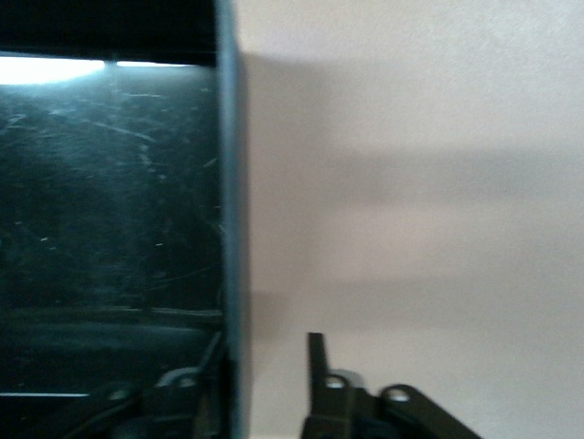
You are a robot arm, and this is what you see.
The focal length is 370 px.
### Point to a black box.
(x=230, y=182)

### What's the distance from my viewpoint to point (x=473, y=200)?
210 millimetres

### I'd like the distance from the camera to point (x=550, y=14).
182 millimetres

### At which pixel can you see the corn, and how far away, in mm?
not in this picture

